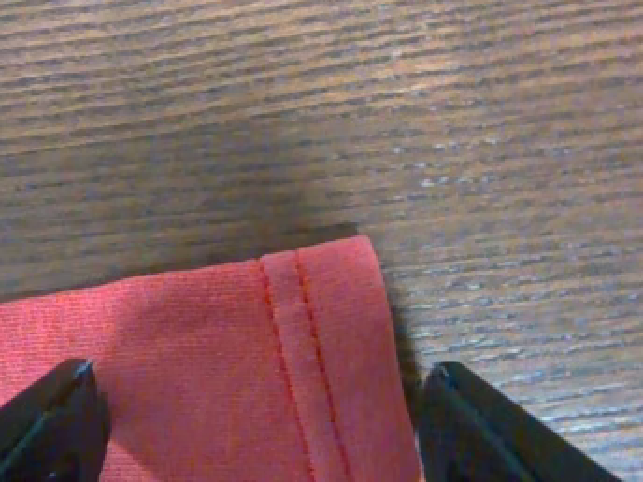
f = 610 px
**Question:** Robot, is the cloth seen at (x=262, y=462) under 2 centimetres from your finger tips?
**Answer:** yes

